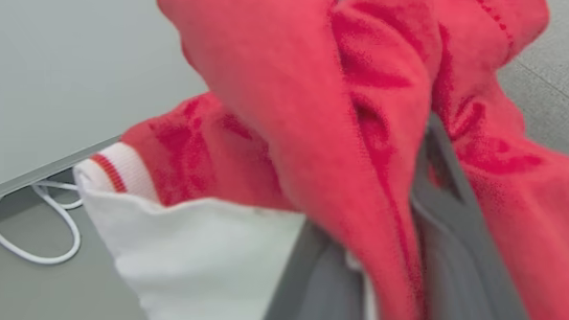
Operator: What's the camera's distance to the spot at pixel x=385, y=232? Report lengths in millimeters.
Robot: 72 millimeters
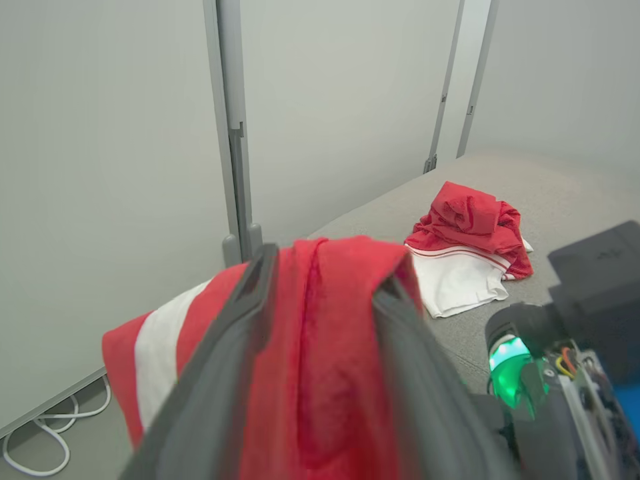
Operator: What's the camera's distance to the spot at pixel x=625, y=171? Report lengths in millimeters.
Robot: 1044 millimeters
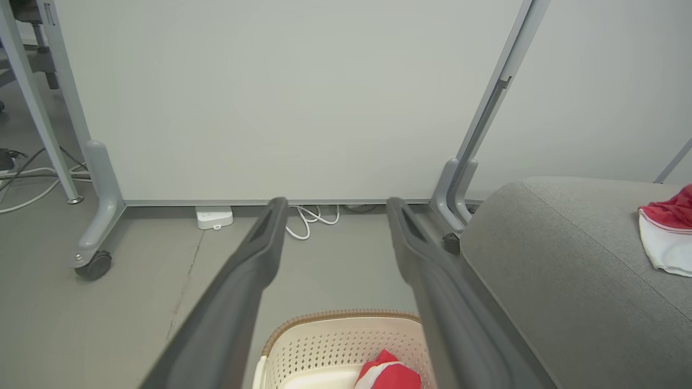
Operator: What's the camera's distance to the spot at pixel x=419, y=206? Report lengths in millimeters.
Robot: 1012 millimeters
